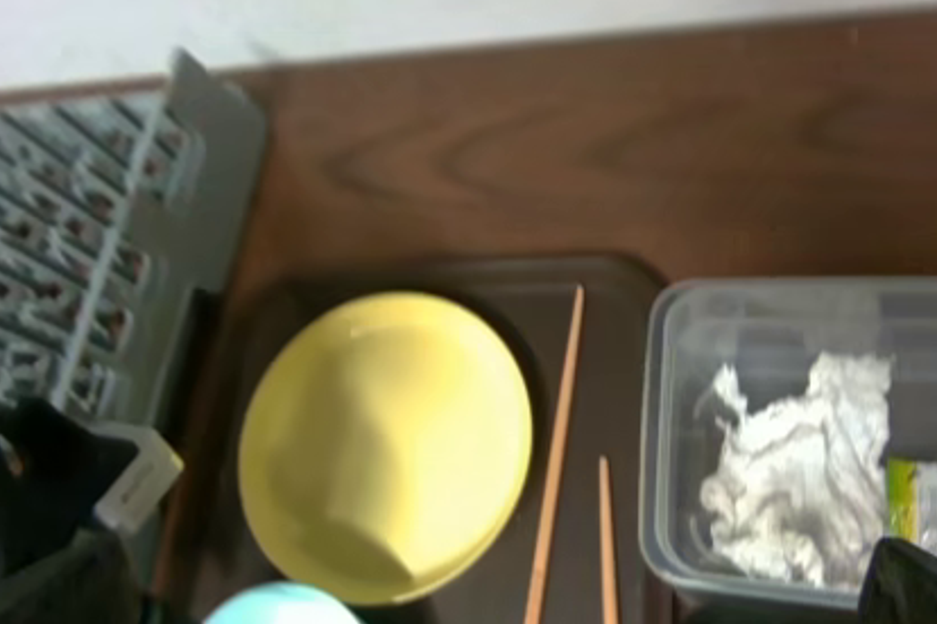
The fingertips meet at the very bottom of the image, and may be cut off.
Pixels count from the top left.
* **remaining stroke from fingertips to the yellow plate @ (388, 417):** 0.320 m
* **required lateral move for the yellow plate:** left
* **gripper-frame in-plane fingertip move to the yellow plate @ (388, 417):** 0.065 m left and 0.166 m down
